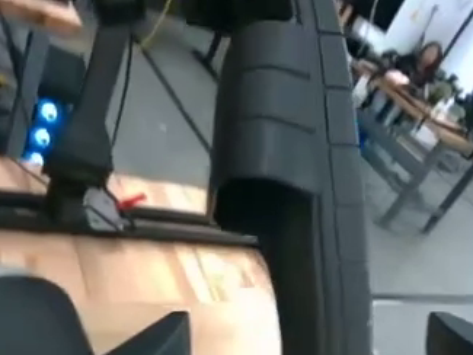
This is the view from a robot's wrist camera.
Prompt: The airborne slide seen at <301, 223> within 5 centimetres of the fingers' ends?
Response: No

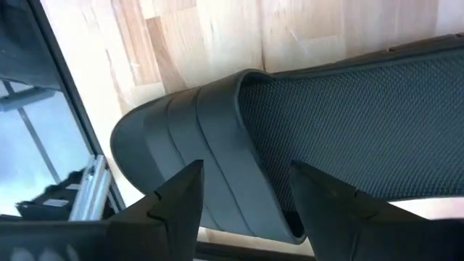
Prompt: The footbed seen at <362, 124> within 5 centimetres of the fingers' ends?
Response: No

